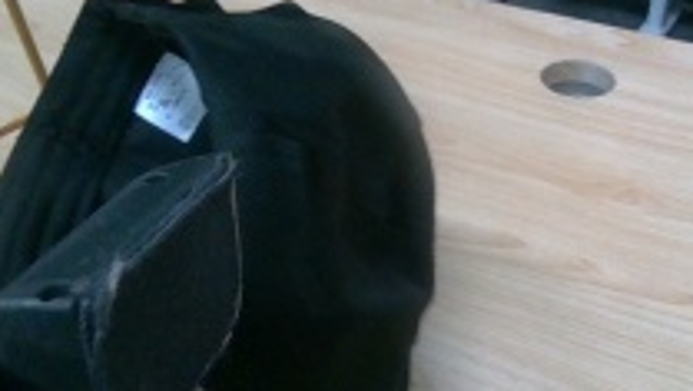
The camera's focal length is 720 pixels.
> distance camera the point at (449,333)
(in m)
around 0.309m
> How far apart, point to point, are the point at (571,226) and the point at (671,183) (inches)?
around 2.7in
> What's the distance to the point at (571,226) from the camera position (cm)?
around 35.1cm
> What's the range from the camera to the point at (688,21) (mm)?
around 1775mm
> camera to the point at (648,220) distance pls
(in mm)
around 348mm
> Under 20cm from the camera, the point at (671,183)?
no
